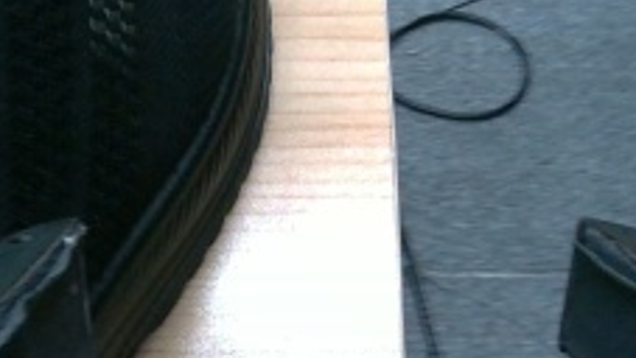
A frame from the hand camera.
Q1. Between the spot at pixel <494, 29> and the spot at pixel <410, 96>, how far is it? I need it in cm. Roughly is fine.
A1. 19

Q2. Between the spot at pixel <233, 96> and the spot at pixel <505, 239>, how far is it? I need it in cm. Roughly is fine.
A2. 73

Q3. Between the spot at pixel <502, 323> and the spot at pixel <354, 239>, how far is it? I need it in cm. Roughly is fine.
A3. 67

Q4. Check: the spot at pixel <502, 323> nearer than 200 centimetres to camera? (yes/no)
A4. Yes

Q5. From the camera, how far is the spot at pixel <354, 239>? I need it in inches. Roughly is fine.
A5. 6

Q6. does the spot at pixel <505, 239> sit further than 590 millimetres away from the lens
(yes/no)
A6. Yes

